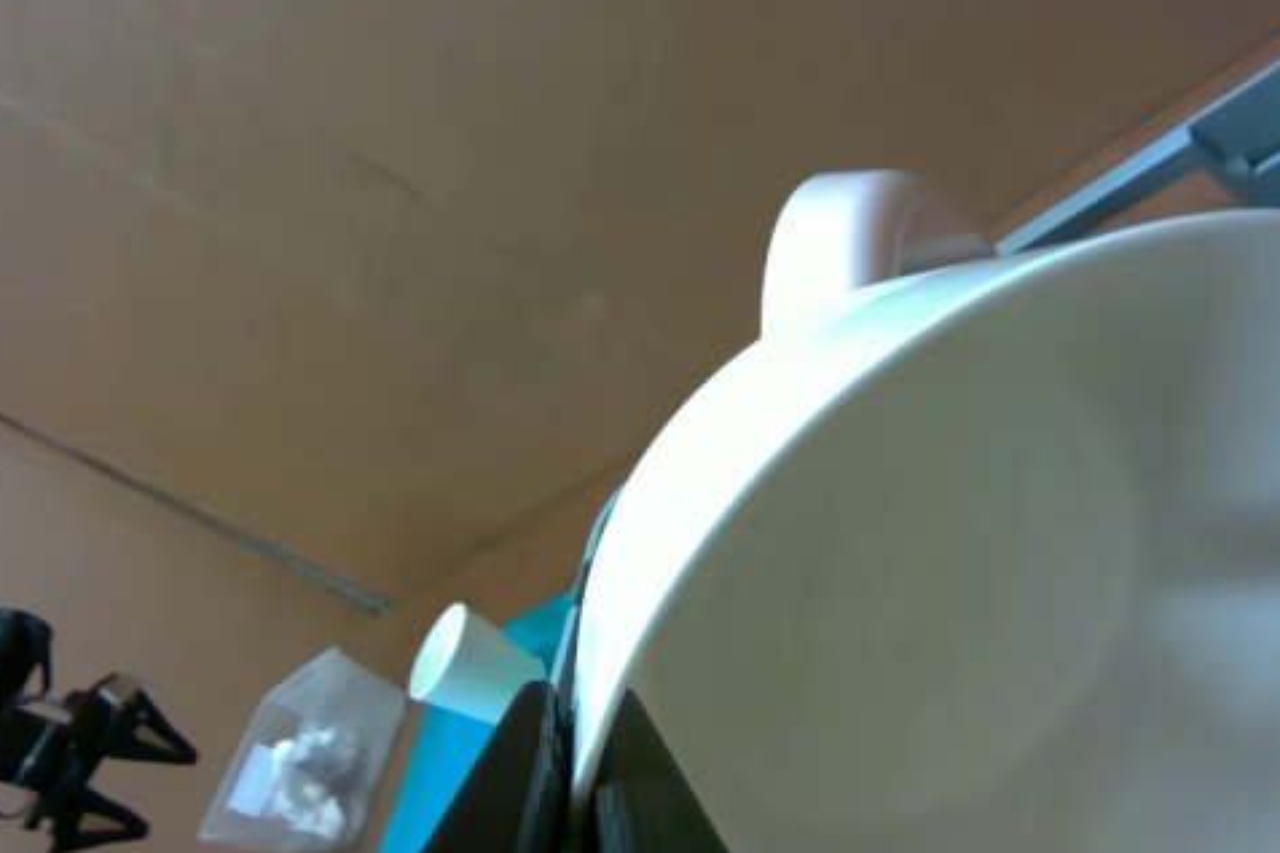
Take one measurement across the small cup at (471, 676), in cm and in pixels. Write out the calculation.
Real span ≈ 6.5 cm
Endpoints: (450, 709), (500, 633)
Span in the image = √((500 − 450)² + (709 − 633)²) = 91 px
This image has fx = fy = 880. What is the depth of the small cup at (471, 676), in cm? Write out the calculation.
Depth = focal length × real span / span in the image = 880 × 6.5 / 91 = 62.9 cm
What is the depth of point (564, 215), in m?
0.566
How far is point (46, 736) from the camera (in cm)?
72.2
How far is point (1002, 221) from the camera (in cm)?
47.3
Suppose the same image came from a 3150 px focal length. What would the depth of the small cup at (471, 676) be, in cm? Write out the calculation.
Depth = focal length × real span / span in the image = 3150 × 6.5 / 91 = 225.0 cm
